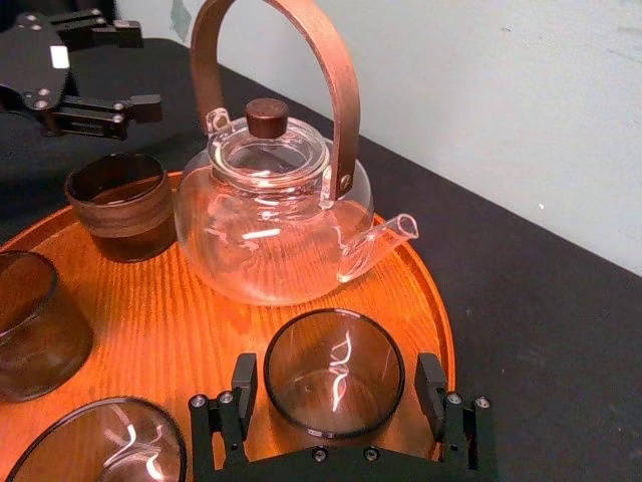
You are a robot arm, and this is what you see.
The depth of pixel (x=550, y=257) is 33.0 cm.
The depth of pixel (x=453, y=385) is 22.6 cm.
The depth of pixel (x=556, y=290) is 30.3 cm.
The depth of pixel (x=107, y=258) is 30.8 cm.
